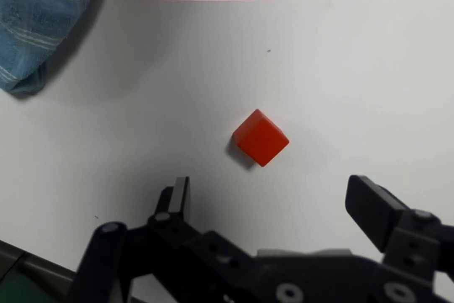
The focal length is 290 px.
(1) What width must the gripper clear to close on the block at pixel (261, 138) in inches?
Solution: 2.5 inches.
(2) Could you estimate how far the block at pixel (261, 138) is from the camera in inches?
Solution: 14.4 inches.
(3) From the block at pixel (261, 138), how far is the crumpled blue cloth at pixel (17, 38) in inches?
Solution: 11.8 inches.
(4) Please tell me the depth of the crumpled blue cloth at pixel (17, 38) as seen from the camera. In inches, please.
Solution: 12.3 inches.
